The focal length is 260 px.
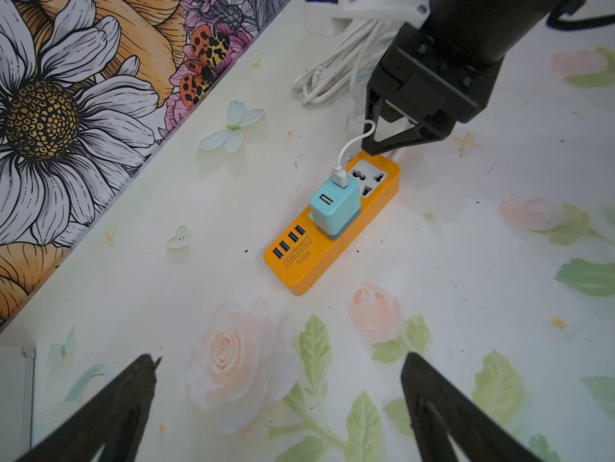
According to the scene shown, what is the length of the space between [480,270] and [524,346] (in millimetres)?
58

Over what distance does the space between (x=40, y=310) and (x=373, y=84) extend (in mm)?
511

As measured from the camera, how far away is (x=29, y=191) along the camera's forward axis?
33.9 centimetres

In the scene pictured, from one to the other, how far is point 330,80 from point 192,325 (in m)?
0.347

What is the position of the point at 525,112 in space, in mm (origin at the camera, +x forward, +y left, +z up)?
(298, -230, 119)

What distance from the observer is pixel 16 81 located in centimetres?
28.7

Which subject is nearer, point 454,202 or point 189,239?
point 454,202

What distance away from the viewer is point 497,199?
0.267m

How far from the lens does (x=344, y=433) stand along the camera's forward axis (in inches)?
8.48

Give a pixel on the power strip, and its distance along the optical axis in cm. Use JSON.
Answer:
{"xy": [295, 267], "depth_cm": 25.1}

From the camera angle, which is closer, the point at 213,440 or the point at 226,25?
the point at 213,440

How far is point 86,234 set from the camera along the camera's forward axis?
0.429 metres

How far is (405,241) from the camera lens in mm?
270

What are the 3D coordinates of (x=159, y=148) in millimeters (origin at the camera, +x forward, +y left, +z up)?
(477, 291, 153)

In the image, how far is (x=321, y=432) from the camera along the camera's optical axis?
219 mm

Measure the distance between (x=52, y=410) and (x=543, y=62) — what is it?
680mm

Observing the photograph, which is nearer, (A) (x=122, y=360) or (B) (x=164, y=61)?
(A) (x=122, y=360)

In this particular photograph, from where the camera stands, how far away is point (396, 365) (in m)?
0.227
